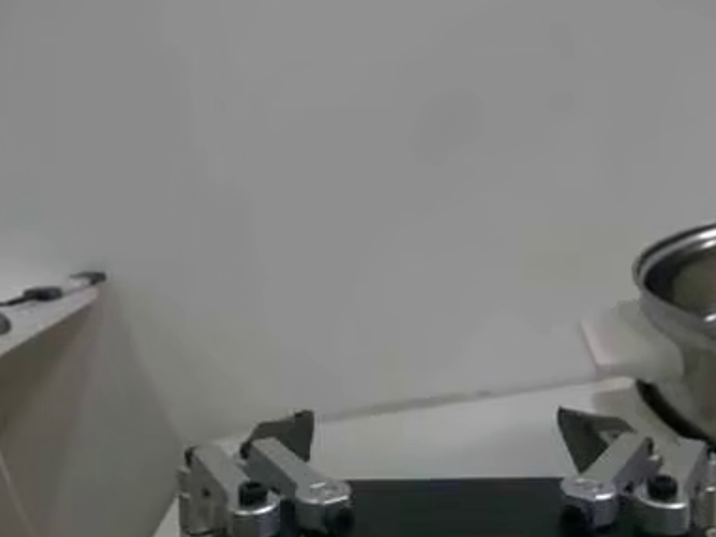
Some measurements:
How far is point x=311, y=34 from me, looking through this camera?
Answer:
About 64.7 cm.
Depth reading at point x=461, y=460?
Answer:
About 60.1 cm.
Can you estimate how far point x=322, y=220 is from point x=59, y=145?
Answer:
About 30.0 cm.
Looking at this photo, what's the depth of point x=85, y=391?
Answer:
About 77.5 cm.
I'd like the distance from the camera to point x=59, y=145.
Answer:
About 70.3 cm.
